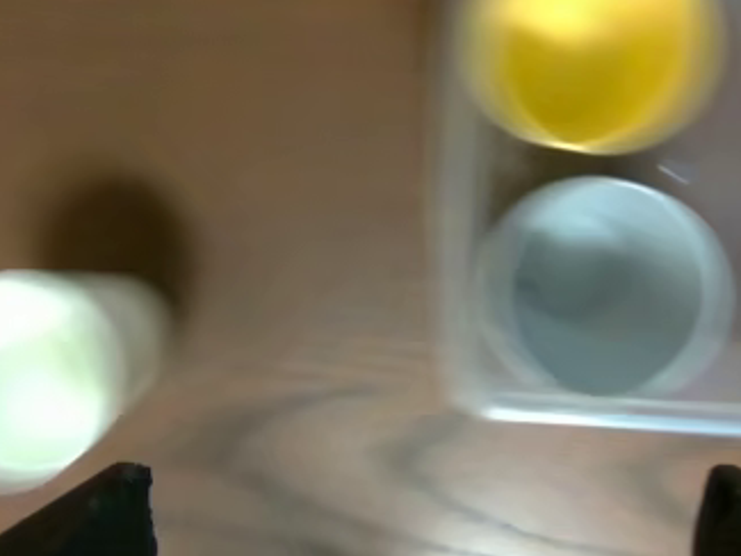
Query: To have my jaws aim straight at the yellow bowl at (593, 26), which way in my camera view: up or down?
A) up B) down
Result: A)
Query: 60 centimeters forward along the gripper axis — would that still leave it short of the yellow bowl at (593, 26)?
A) No B) Yes
Result: A)
Query: Looking at the image, does the white cup at (603, 263) sit to the right of the end effector?
A) Yes B) No
Result: A)
